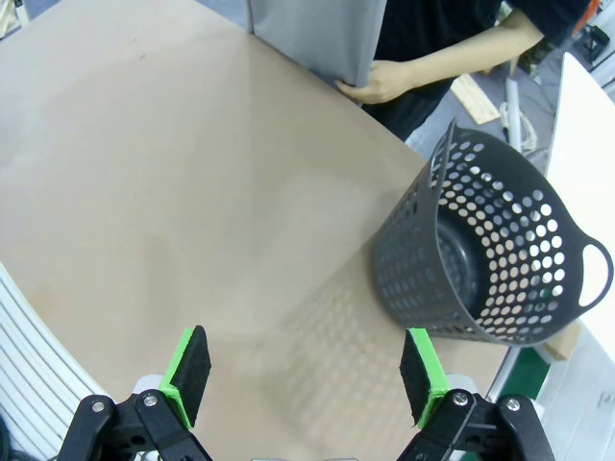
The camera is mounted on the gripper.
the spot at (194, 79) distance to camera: 20.7 inches
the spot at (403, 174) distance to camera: 22.1 inches
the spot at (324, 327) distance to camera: 17.9 inches
